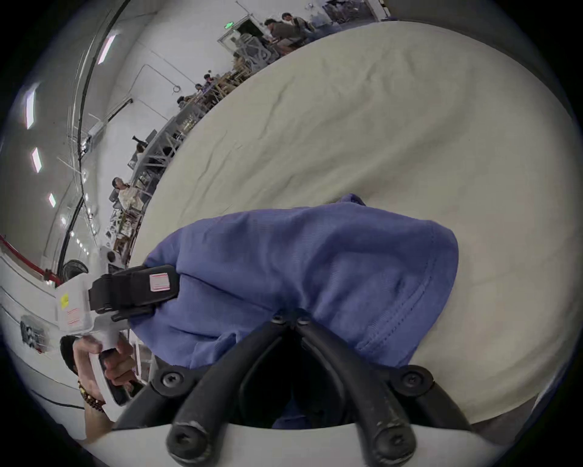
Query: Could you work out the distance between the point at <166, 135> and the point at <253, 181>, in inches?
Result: They're about 67.1 in apart.
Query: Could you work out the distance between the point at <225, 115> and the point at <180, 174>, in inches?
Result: They're about 11.7 in apart.
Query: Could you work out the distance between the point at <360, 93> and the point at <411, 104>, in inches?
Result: They're about 3.2 in apart.
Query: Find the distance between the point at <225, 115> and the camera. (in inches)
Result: It's about 22.4 in away.
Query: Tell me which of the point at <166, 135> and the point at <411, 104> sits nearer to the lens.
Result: Pretty sure it's the point at <411, 104>.
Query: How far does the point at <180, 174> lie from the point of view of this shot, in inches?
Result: I'd estimate 22.0 in.
